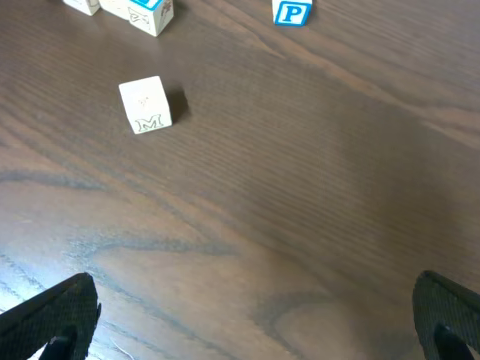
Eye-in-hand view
Lining up with the cube seen at x=151, y=23 — what's the left/right and up/down move for the gripper? In m, please.
I'd say 0.085 m to the left and 0.077 m up.
What's the lateral misalignment of the block seen at x=143, y=94 relative to the jaws? In m, please.
My estimate is 0.080 m to the left.
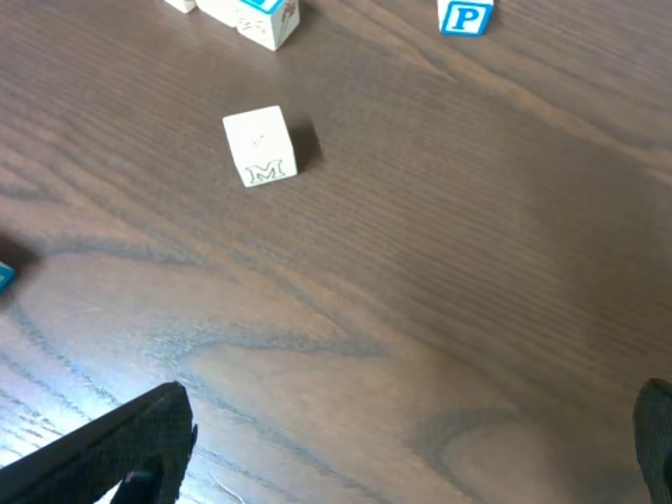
Lining up with the block seen at x=259, y=139 — what's the left/right and up/down move for the gripper? In m, please.
I'd say 0.078 m to the left and 0.025 m up.
What's the lateral misalignment of the cube seen at x=277, y=25 relative to the jaws? In m, please.
My estimate is 0.080 m to the left.
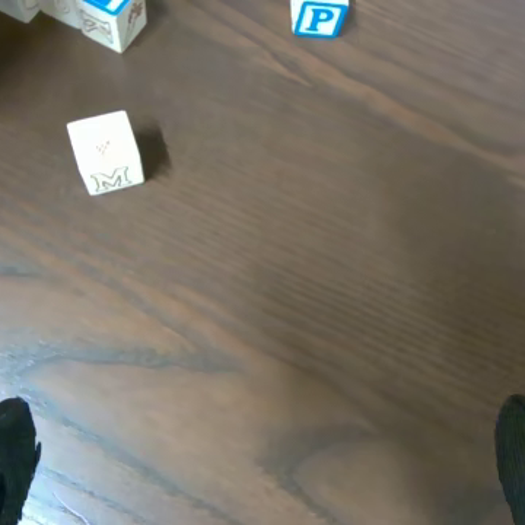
Lining up with the block seen at x=102, y=136 — what's the left/right and up/down move for the gripper? In m, please.
I'd say 0.080 m to the left and 0.029 m up.
What's the lateral misalignment of the cube seen at x=118, y=28 relative to the jaws? In m, please.
My estimate is 0.082 m to the left.
